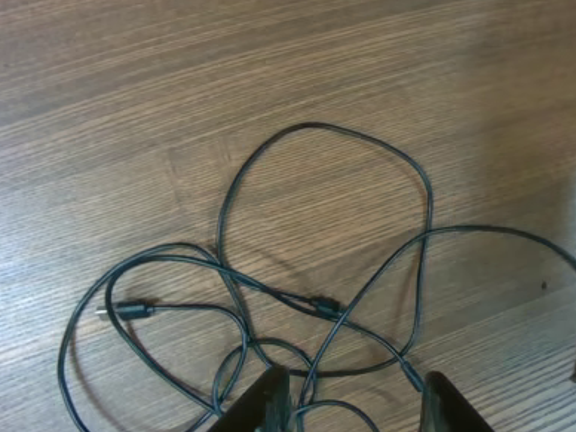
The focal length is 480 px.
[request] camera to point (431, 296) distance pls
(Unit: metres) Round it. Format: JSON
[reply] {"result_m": 0.33}
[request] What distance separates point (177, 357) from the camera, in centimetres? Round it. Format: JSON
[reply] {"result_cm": 32}
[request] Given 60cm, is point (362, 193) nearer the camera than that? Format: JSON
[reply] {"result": true}
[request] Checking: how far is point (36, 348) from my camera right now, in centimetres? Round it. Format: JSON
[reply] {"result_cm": 31}
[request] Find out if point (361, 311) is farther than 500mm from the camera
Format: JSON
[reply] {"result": false}
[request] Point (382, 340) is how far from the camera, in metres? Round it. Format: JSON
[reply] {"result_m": 0.32}
